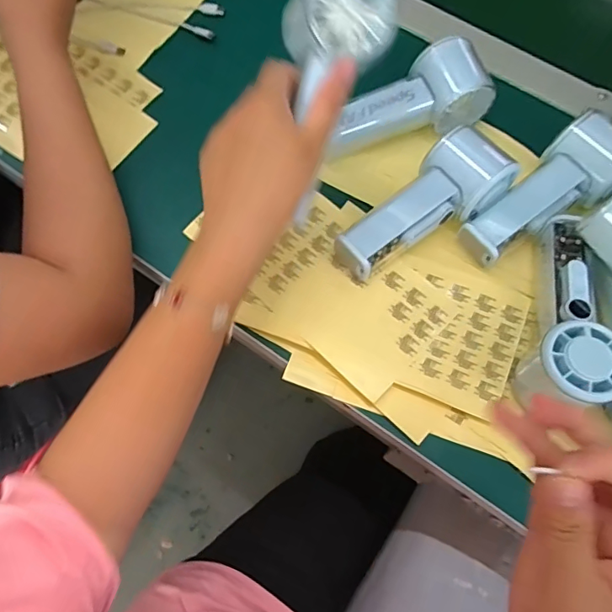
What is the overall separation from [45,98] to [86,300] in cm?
15.8

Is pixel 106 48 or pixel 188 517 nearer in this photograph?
pixel 106 48

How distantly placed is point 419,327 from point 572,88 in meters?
0.324

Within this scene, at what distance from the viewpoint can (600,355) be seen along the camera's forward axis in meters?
0.343

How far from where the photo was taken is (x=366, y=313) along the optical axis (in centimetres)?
40.0

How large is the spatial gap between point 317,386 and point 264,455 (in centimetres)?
73.8

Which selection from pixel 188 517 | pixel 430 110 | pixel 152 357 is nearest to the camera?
pixel 152 357

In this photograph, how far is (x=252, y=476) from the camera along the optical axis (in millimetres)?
1042

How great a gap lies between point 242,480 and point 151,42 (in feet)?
2.709

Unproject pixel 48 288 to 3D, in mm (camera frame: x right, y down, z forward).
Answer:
(-181, -12, 338)

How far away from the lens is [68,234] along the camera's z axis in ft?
1.179

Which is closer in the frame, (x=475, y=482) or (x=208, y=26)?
(x=475, y=482)

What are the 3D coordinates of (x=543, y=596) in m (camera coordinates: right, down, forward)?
(0.105, 0.129, 0.217)

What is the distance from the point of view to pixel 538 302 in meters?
0.410

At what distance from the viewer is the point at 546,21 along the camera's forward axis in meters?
1.002

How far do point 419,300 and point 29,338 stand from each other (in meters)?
0.293

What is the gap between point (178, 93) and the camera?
0.485 m

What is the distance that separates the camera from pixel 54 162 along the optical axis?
0.370 m

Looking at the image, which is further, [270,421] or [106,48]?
[270,421]

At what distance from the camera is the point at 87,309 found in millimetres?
360

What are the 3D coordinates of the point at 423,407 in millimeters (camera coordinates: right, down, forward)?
(89, 78, 377)

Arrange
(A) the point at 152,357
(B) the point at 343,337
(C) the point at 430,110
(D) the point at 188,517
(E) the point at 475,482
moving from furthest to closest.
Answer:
(D) the point at 188,517, (C) the point at 430,110, (B) the point at 343,337, (E) the point at 475,482, (A) the point at 152,357

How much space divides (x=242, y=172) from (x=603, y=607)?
275 mm
